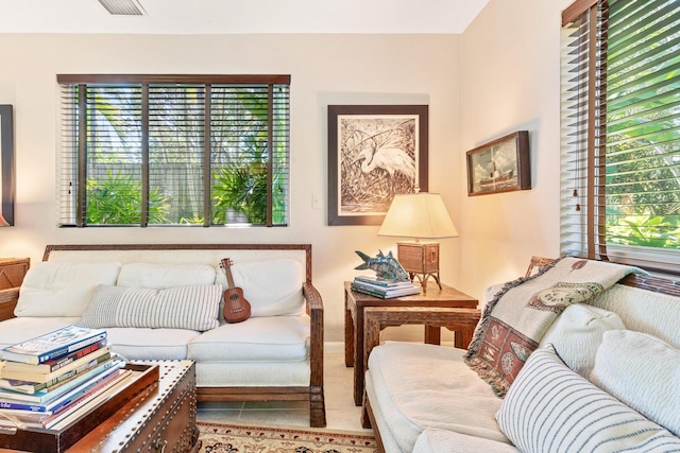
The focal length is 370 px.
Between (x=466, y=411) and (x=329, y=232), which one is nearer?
(x=466, y=411)

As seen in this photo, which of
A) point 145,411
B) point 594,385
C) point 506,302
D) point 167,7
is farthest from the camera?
point 167,7

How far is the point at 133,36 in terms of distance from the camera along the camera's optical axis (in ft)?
9.20

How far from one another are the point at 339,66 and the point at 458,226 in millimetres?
1565

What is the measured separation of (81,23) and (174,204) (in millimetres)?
1437

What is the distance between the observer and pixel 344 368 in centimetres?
258

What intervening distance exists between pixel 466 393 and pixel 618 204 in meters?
0.99

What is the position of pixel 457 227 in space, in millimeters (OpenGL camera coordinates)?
(933, -8, -2918)

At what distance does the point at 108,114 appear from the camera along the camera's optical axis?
2.88 metres

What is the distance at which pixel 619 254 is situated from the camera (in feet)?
4.97

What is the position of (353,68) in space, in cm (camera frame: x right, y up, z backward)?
(10, 123, -286)

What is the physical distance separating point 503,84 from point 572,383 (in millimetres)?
1871

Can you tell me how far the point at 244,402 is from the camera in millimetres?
2154

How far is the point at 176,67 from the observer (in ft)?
9.29

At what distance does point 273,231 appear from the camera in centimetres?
288

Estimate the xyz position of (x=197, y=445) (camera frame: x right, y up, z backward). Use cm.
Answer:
(-60, -92, -155)

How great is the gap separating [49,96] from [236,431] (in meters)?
2.81

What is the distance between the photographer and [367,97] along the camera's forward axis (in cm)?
287

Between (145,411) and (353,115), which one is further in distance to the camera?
(353,115)

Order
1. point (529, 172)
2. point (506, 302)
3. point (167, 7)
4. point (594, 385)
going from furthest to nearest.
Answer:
point (167, 7) > point (529, 172) > point (506, 302) > point (594, 385)

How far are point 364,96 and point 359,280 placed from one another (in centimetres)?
147

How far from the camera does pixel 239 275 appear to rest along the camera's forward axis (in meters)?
2.45

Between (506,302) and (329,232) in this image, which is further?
(329,232)
